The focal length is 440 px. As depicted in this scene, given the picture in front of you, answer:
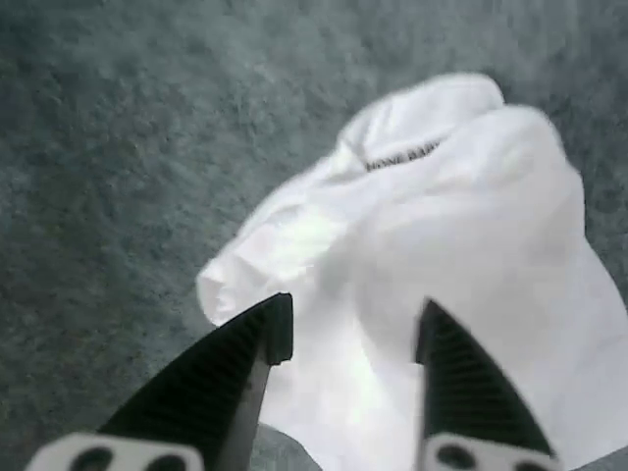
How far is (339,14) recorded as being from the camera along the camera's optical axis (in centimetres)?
13.2

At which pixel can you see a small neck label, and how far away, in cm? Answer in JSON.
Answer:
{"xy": [403, 156], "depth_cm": 14.4}

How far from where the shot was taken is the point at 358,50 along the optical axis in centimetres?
13.7

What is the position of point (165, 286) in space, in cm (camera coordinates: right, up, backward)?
(-6.3, -2.0, -17.9)

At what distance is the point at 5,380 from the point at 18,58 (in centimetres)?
14.0

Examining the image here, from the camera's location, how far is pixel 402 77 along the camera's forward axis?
5.52 inches

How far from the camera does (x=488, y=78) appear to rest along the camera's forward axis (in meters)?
0.14

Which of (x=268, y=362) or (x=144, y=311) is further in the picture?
(x=144, y=311)

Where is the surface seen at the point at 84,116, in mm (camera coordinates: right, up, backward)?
(-79, 40, -148)

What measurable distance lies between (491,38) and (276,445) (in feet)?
0.65

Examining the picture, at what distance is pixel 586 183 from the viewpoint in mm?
156

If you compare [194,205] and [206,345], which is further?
[194,205]

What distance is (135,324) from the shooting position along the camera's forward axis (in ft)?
0.61

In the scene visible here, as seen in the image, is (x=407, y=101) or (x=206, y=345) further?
(x=407, y=101)

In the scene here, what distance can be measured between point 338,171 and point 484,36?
0.06m

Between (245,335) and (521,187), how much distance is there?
97 millimetres

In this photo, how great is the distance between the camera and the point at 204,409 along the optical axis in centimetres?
8.6

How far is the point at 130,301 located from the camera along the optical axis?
0.596 ft
